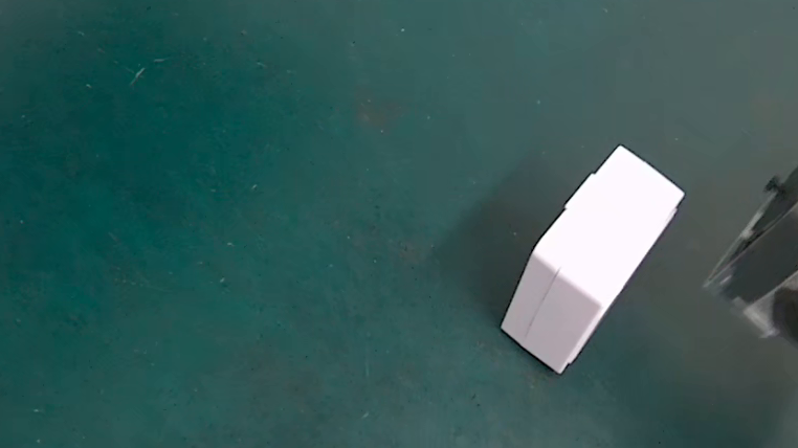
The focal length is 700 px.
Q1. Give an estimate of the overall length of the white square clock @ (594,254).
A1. 79 mm

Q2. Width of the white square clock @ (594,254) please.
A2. 31 mm

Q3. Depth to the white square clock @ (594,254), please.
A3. 233 mm

